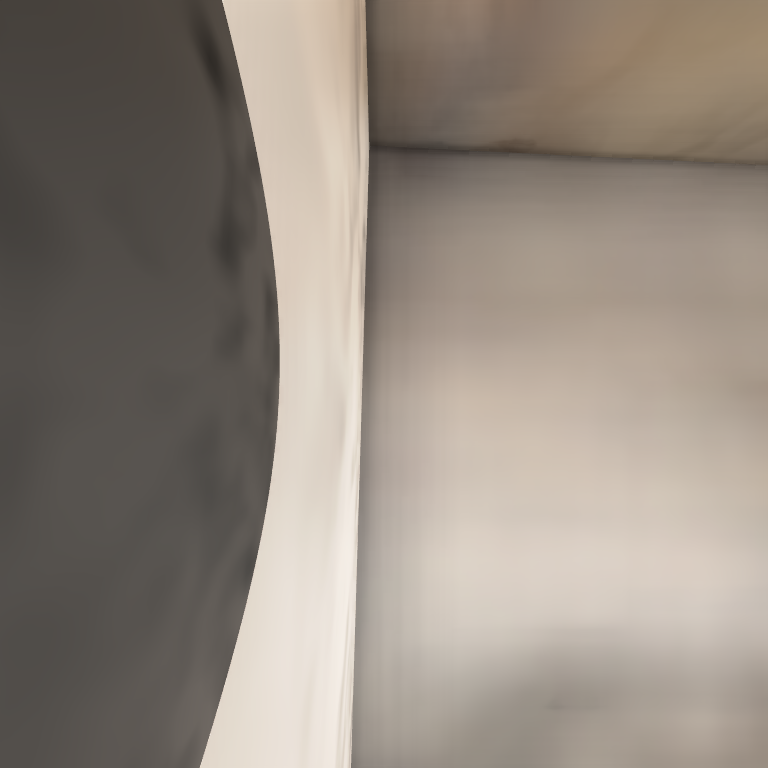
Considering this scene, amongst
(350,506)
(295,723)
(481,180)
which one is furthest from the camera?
(481,180)

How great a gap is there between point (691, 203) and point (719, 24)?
0.070 meters

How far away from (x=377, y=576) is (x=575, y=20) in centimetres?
21.4

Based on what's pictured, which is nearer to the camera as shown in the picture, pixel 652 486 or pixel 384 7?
pixel 384 7

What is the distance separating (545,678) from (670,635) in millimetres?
60

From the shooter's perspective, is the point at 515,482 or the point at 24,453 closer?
the point at 24,453

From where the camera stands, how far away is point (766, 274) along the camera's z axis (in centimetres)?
13.5

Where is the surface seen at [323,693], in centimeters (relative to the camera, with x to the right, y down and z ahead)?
(-0.9, 4.5, 4.0)

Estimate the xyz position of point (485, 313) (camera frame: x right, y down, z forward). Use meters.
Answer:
(0.048, -0.033, 0.130)

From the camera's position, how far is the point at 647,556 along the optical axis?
12.5 centimetres

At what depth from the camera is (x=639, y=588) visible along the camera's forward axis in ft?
0.406

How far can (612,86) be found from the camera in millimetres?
107

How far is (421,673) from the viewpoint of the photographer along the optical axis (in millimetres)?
119

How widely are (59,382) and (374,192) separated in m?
0.140

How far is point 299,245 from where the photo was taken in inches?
0.89

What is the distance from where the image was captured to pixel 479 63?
0.101 m

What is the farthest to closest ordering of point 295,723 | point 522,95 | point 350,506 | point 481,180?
point 481,180, point 522,95, point 350,506, point 295,723

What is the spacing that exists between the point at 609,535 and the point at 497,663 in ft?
0.246

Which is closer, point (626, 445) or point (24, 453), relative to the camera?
point (24, 453)

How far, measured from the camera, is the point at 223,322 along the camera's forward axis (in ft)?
0.214

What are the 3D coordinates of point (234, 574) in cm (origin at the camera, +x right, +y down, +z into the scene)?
(-4.0, 5.1, 7.4)

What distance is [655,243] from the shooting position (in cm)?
13.5

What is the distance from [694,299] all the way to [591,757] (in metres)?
0.211
